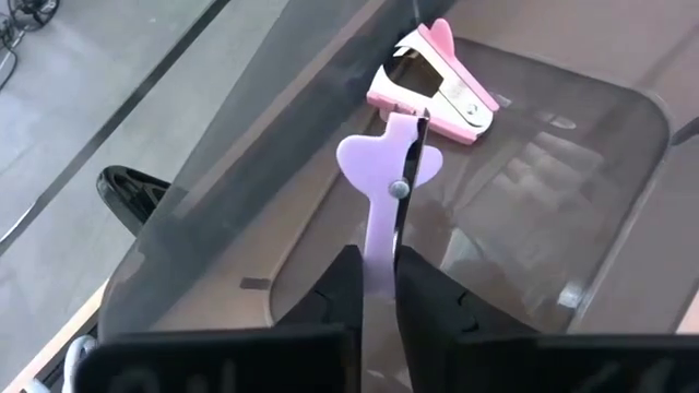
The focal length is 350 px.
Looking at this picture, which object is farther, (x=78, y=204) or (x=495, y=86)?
(x=78, y=204)

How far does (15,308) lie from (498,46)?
2066 millimetres

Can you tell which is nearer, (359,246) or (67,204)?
(359,246)

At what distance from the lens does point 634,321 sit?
131mm

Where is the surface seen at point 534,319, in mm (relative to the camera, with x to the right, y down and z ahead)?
(73, 48, 141)

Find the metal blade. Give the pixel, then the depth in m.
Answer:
(410, 164), 0.100 m

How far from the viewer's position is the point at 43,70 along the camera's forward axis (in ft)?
6.12

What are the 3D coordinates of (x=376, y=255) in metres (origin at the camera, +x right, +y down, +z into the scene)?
(0.007, 0.015, 0.096)

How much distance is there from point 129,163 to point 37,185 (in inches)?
22.08

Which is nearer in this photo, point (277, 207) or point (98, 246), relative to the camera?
point (277, 207)

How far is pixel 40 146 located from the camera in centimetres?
171.3

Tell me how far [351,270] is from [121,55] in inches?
82.04

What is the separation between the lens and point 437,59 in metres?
0.15

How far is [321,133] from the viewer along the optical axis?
0.576 ft

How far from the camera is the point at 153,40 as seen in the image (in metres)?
1.64

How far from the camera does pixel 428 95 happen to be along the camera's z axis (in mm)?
158

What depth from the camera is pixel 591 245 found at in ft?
0.46

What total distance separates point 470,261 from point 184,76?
1.68m

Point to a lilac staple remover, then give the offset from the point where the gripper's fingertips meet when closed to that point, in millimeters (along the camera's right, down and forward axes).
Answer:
(383, 179), offset (-1, -25, -10)
